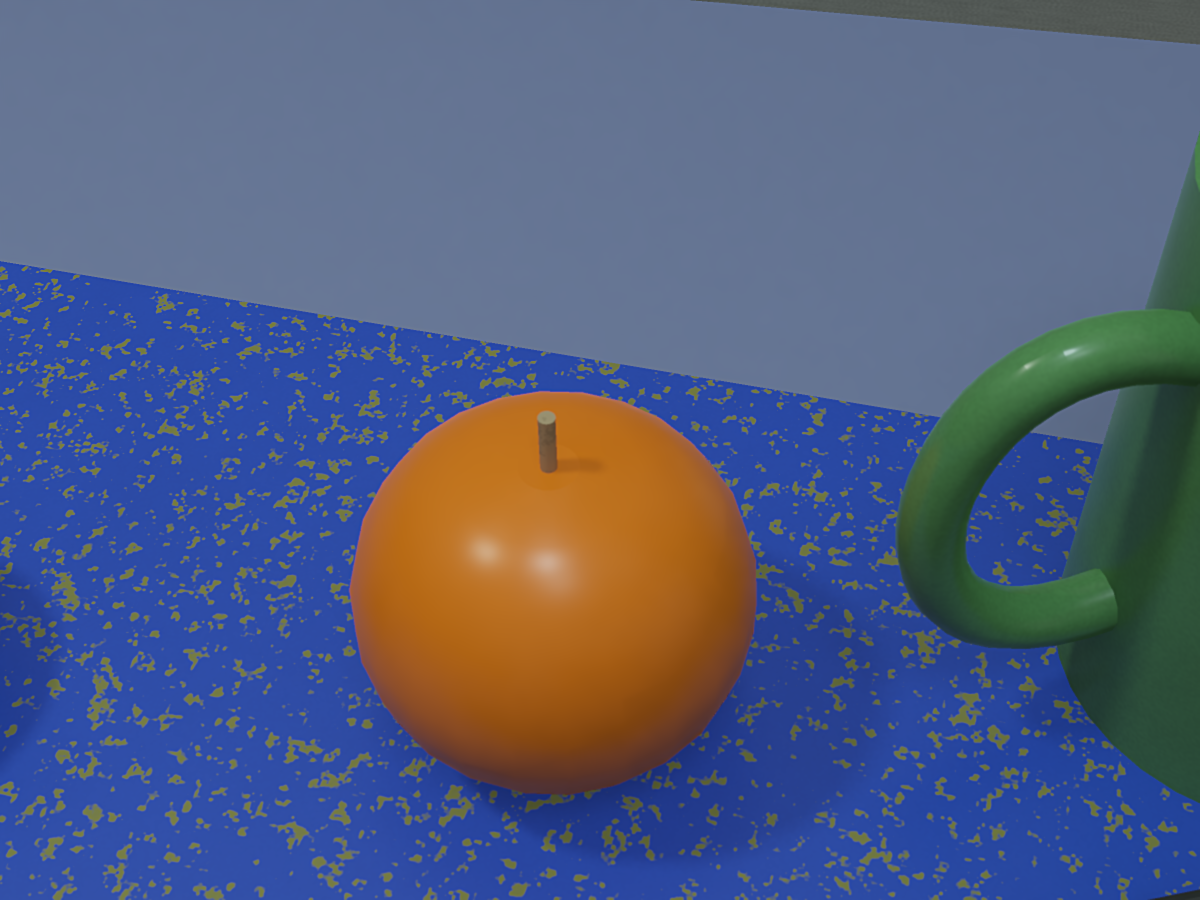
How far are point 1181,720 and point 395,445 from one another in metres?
0.148

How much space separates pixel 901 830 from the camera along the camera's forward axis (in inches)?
10.53

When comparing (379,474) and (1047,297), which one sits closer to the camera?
(379,474)

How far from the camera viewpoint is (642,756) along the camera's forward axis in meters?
0.247

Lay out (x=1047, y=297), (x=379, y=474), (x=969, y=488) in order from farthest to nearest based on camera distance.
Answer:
(x=1047, y=297), (x=379, y=474), (x=969, y=488)

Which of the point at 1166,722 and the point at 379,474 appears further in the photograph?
the point at 379,474

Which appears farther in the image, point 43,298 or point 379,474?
point 43,298

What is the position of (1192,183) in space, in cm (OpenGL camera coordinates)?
(7.7, 3.5, -22.3)

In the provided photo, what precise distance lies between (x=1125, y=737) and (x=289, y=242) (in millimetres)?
196

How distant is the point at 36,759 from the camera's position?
27.8cm

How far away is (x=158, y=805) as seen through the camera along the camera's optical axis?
27.2 centimetres

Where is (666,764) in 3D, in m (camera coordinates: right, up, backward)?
(0.011, -0.051, -0.276)

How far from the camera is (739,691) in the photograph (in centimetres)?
28.5

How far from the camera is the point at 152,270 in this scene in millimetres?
358

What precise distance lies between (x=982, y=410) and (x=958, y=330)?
0.405 ft

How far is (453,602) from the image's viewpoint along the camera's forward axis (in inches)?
9.30

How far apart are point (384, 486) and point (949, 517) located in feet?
0.274

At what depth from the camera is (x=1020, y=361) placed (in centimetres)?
22.1

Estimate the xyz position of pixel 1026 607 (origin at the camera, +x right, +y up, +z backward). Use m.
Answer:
(0.065, -0.024, -0.261)

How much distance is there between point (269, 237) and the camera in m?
0.364

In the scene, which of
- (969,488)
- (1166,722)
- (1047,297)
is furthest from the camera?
(1047,297)

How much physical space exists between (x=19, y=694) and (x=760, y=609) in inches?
4.96

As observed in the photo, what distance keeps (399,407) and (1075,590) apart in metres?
0.133
